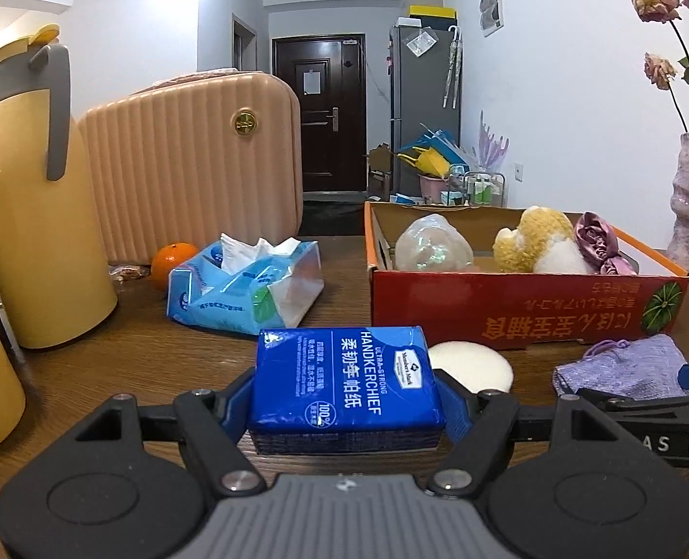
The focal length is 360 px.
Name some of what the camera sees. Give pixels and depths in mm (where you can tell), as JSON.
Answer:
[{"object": "soft tissue packet", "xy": [248, 287], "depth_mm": 302}, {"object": "pink suitcase", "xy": [195, 160], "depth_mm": 381}, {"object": "yellow thermos", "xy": [35, 195]}, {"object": "blue handkerchief tissue pack", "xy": [344, 388], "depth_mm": 129}]

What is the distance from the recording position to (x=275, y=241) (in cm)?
42.4

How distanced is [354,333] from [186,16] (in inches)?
115.25

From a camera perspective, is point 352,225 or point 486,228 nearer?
point 486,228

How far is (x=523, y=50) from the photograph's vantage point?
1.400 m

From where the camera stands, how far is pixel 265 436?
0.117 meters

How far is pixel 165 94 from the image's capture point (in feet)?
1.136

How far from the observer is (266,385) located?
0.425 ft

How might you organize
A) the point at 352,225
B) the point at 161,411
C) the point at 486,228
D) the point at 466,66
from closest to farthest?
the point at 161,411 → the point at 486,228 → the point at 352,225 → the point at 466,66

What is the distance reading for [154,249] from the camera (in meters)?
0.425

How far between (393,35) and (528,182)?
1.788 meters

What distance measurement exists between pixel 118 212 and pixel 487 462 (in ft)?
1.594

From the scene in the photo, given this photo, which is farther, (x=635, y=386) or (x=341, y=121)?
(x=341, y=121)

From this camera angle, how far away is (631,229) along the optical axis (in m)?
0.842

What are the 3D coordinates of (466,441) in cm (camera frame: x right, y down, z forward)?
(2.7, 3.7, 7.3)

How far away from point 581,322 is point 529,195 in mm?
1560

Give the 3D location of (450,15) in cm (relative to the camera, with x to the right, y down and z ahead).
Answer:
(88.6, -224.8, 238.8)

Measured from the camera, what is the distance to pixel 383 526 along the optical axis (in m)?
0.047
